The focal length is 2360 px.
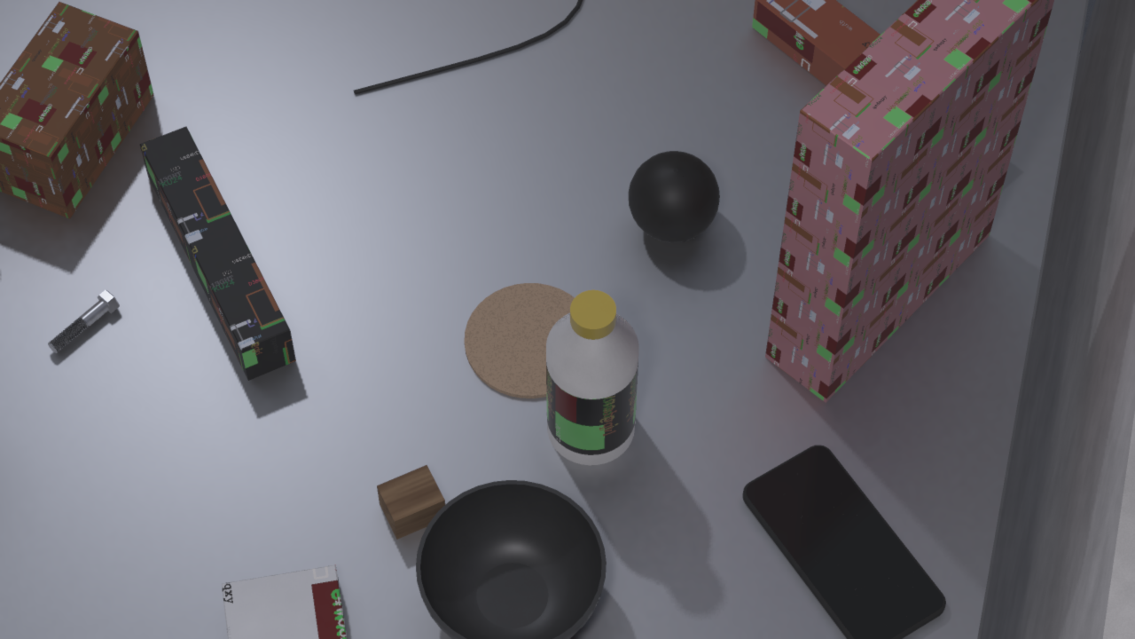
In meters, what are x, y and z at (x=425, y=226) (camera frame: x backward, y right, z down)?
(-1.747, -0.105, -0.069)

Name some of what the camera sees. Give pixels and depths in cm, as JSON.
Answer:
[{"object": "block", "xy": [410, 500], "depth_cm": 159.7}, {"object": "phone", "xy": [843, 548], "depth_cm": 160.0}]

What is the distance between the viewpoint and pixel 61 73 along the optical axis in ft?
5.645

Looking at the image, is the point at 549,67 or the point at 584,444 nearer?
the point at 584,444

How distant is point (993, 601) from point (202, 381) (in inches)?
33.07

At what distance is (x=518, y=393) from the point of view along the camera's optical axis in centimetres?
166.8

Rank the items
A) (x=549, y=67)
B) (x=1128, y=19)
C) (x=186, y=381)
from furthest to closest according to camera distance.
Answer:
(x=1128, y=19) > (x=549, y=67) > (x=186, y=381)

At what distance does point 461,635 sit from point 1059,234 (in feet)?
3.248

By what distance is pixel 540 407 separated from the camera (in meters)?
1.666

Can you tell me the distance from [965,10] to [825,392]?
0.312m

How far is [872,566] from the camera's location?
159.3cm

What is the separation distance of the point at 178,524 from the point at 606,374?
0.318m

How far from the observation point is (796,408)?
65.60 inches

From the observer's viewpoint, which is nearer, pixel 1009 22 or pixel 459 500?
pixel 1009 22

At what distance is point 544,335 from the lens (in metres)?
1.693

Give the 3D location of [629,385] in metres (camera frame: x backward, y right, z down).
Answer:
(-1.572, 0.041, 0.044)

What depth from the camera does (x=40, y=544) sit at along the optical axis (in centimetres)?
161.0

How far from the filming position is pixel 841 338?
5.246ft
